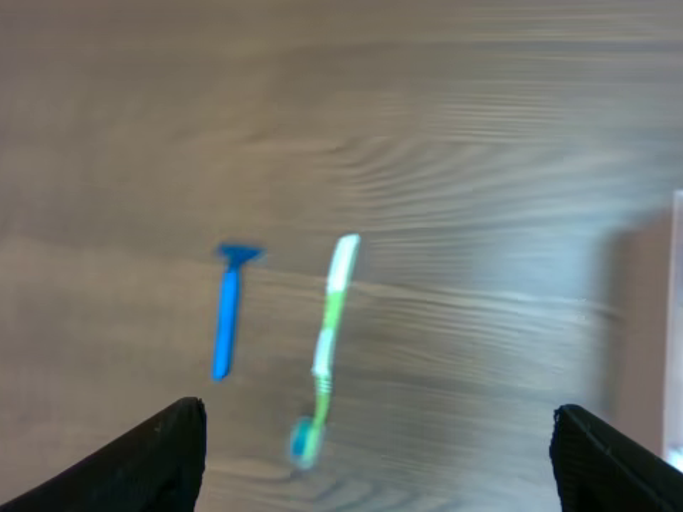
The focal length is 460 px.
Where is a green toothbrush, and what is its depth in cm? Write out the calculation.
Pixel: (306, 438)
Edges: (300, 466), (353, 235)
Size in the image = √((353 − 300)² + (466 − 235)²) = 237 px
Real size ≈ 19.6 cm
Distance = focal length × real size ÷ size in the image = 460 × 19.6 ÷ 237 = 38.0 cm
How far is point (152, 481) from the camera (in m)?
0.07
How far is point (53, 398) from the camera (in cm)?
42.7
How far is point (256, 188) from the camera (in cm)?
41.2
